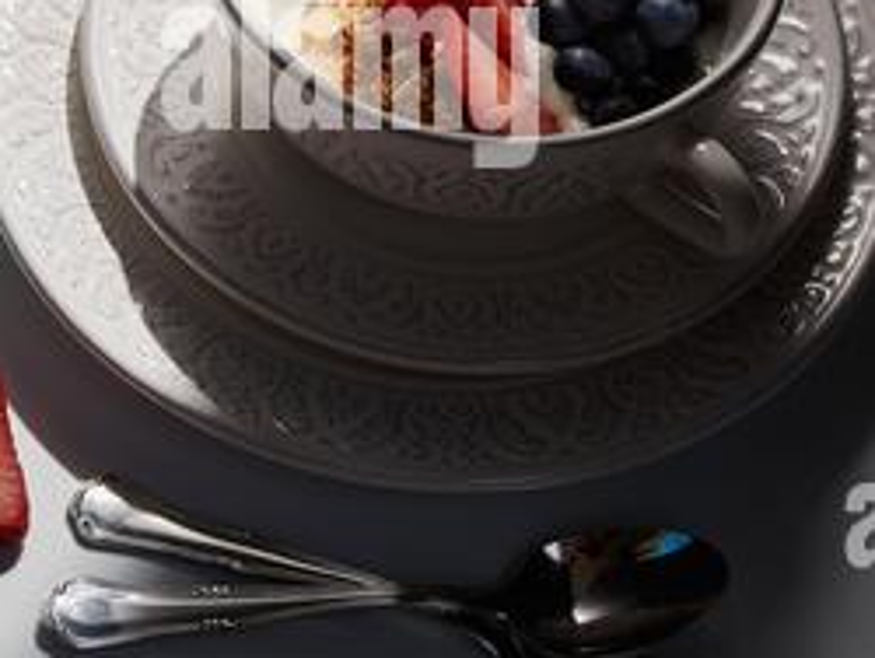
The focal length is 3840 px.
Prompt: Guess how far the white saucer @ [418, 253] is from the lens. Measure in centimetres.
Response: 91.1 centimetres.

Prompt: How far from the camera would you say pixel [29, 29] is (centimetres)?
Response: 94.7 centimetres.

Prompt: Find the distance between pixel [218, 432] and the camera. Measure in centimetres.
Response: 89.0 centimetres.

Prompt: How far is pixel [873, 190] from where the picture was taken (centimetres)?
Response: 92.9 centimetres.

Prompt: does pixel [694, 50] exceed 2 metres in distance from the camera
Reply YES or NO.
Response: NO.

